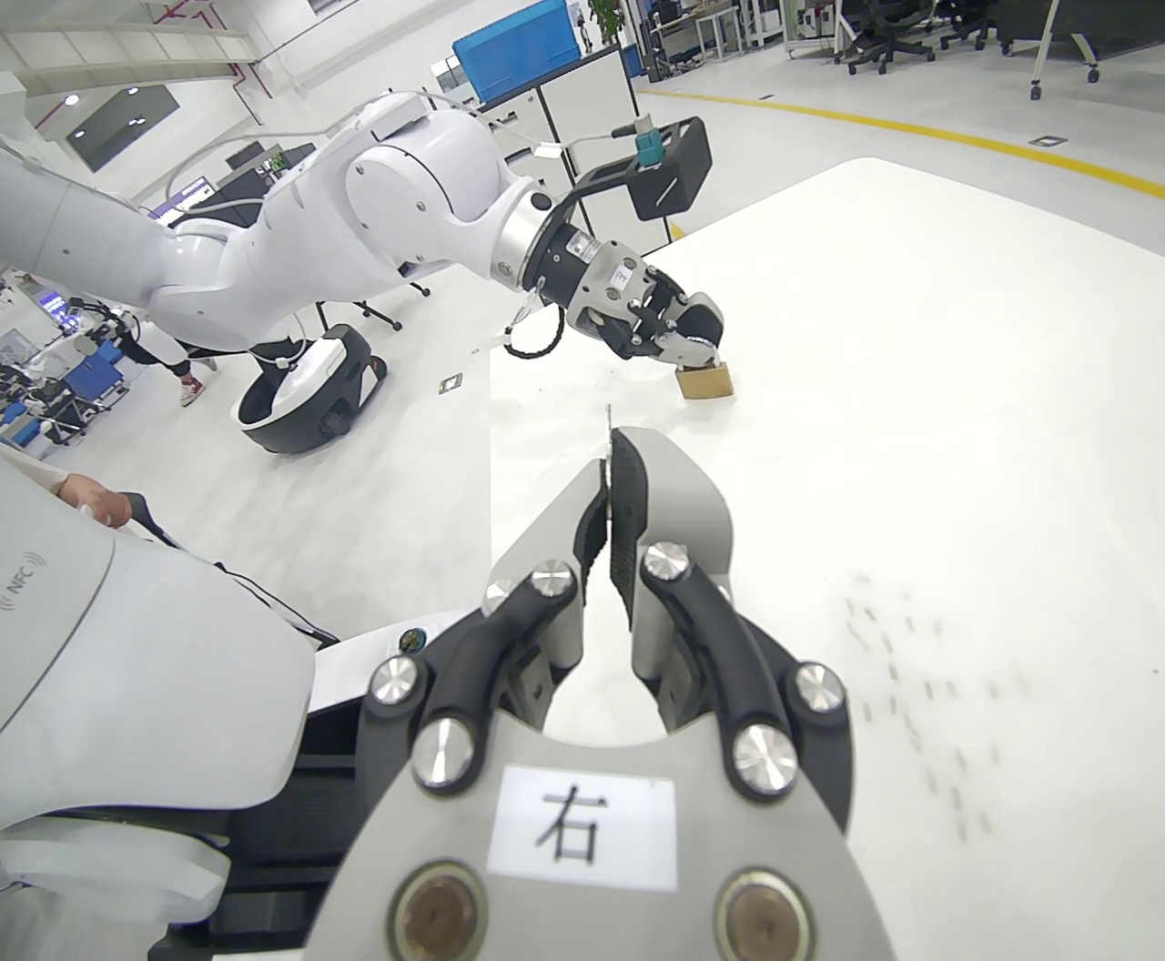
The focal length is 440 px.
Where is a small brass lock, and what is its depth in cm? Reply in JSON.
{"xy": [702, 384], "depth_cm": 37.8}
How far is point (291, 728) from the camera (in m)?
0.359
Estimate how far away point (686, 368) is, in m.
0.368
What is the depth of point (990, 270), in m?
0.349
